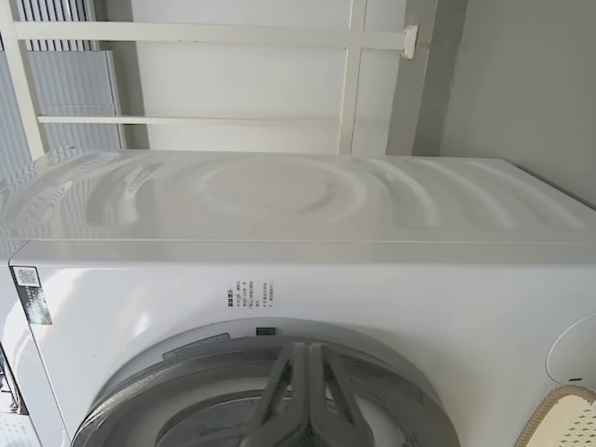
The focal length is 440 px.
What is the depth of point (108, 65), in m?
1.03
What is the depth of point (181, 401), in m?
0.46
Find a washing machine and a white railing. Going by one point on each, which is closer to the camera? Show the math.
Washing machine: pixel (118, 286), depth ≈ 40.8 cm
White railing: pixel (353, 39), depth ≈ 99.2 cm
Compare the depths: 40.8 < 99.2
Closer to the camera: washing machine
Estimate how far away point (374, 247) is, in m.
0.44
